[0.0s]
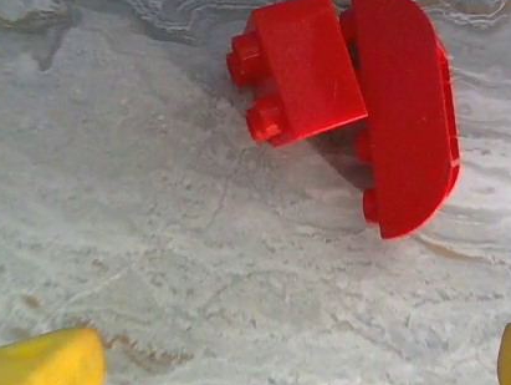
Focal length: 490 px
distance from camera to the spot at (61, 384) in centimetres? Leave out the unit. 8.3
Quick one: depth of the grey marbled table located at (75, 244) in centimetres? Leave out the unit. 13.6
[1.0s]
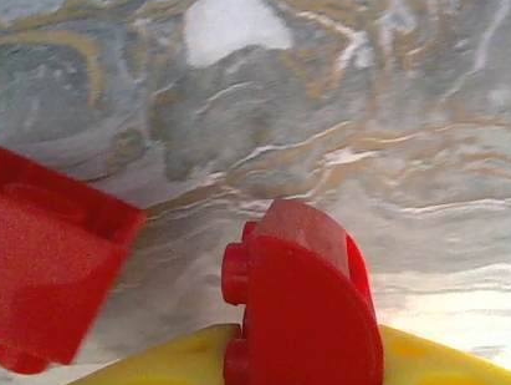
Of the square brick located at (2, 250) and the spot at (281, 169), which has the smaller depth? square brick located at (2, 250)
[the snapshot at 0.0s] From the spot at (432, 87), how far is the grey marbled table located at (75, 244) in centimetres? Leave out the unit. 10.1
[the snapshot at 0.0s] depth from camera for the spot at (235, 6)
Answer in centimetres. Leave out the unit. 14.0
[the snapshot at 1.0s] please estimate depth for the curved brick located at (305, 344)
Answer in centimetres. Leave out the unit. 7.1
